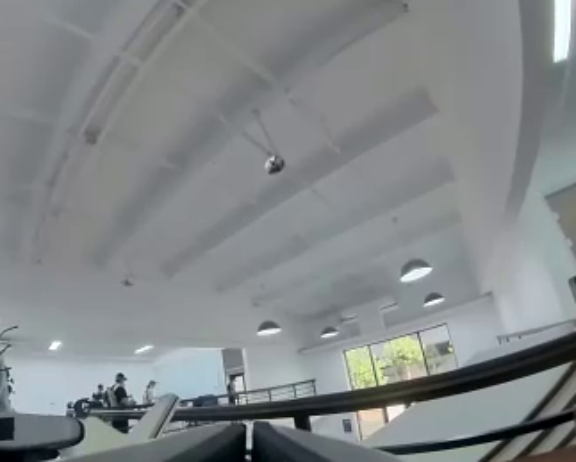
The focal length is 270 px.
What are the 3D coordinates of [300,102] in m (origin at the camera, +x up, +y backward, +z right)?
(1.468, -3.074, 0.160)

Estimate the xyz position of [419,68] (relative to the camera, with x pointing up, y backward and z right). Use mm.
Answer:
(1917, -2931, 1531)

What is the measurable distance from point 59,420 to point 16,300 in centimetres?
590.8

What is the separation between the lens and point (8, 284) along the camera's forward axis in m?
3.39

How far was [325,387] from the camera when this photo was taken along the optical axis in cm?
611.5

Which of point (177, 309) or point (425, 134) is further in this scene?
point (177, 309)

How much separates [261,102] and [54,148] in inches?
89.16

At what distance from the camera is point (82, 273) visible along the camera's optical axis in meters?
4.37

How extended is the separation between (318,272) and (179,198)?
3.71m

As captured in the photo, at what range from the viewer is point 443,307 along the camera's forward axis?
6.14 metres

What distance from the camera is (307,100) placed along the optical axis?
120.90 inches

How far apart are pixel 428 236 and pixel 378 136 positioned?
3.15 m

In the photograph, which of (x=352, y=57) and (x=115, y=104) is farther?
(x=352, y=57)

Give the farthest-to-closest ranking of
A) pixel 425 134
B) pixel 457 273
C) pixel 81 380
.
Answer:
pixel 457 273 > pixel 81 380 > pixel 425 134

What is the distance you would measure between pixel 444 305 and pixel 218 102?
6494 millimetres

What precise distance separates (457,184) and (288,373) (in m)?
5.38

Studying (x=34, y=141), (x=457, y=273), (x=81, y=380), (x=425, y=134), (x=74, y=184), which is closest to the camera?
(x=34, y=141)

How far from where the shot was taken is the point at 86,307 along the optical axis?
4227 mm

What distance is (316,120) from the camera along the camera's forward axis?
3281 millimetres

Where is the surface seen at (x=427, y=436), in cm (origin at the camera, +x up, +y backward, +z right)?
(-164.3, -175.3, 125.1)

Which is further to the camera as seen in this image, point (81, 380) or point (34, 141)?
point (81, 380)

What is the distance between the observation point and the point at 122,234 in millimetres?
4017

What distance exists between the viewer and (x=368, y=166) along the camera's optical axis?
160.51 inches
